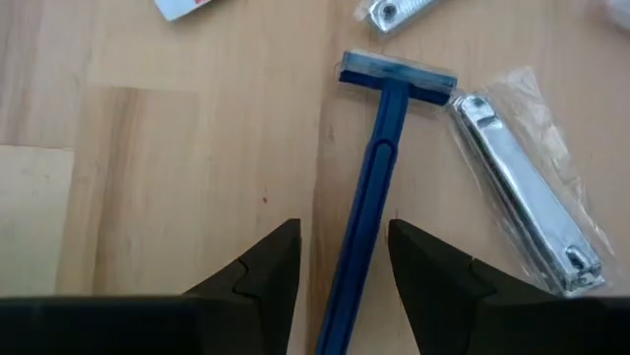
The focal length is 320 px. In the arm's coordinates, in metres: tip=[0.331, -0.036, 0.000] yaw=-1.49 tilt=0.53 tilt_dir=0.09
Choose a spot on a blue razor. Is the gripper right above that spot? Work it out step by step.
Blue razor: at (406, 80)
Where the gripper would land: (347, 236)
Gap right in the picture ≈ 0.021 m
Gap up in the picture ≈ 0.052 m
Picture right, in the arm's axes = (cos(yaw), sin(yaw)) = (cos(-1.49), sin(-1.49)) = (0.081, -0.997)
Picture up, in the arm's axes = (-sin(yaw), cos(yaw)) = (0.997, 0.081)
Move = gap right × picture right + gap up × picture up = 0.021 × (0.081, -0.997) + 0.052 × (0.997, 0.081) = (0.054, -0.017) m
Goal = tip + move = (0.331, -0.036) + (0.054, -0.017) = (0.385, -0.053) m
Distance to move = √(0.054² + (-0.017)²) = 0.057 m
Lined up (within 0.02 m)? 0.057 ≥ 0.02, so no
